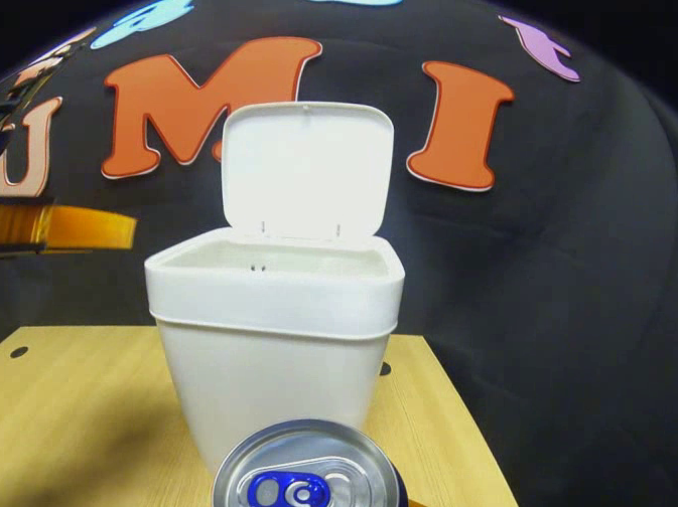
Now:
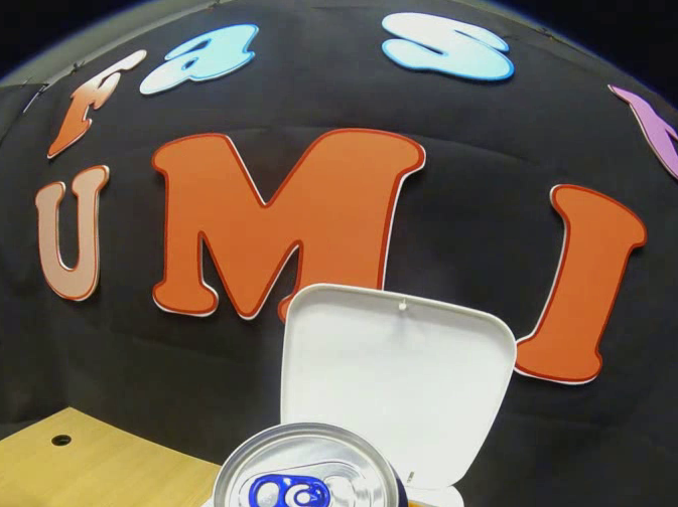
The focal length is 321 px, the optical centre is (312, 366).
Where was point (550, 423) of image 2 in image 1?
[458, 225]
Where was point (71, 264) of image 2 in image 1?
[18, 179]
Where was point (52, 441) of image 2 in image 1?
[11, 355]
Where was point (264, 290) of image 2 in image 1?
[200, 140]
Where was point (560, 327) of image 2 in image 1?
[446, 146]
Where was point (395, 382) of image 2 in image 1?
[309, 159]
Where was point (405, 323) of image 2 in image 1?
[310, 119]
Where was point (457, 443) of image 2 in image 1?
[364, 200]
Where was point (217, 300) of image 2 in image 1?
[159, 156]
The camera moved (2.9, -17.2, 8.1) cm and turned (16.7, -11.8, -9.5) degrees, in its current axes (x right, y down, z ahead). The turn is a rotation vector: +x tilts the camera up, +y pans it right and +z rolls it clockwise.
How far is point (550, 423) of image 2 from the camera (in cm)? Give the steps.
Match in image 1: (458, 225)
Lens distortion: too large to triangulate
Depth by eye ~ 37.7 cm
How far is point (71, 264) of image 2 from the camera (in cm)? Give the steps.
Match in image 1: (18, 179)
Lens distortion: too large to triangulate
Depth by eye ~ 43.5 cm
